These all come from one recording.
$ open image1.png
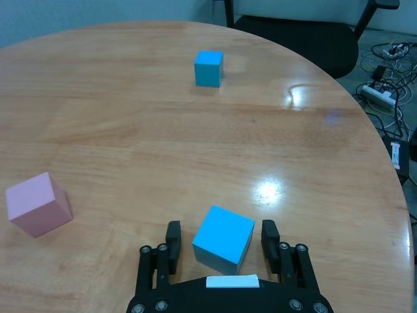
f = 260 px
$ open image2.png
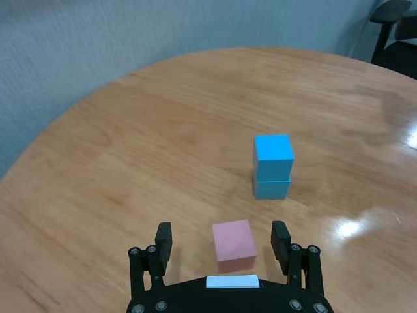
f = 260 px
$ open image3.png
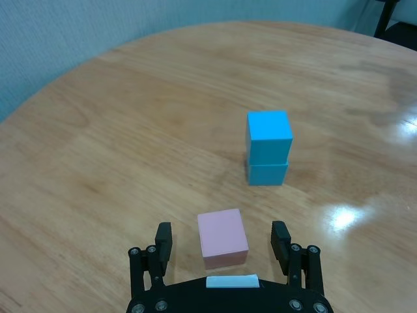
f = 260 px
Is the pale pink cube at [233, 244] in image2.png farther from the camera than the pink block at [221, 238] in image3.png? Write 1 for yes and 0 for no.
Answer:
1
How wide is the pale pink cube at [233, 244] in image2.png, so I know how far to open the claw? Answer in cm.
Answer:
Approximately 3.0 cm.
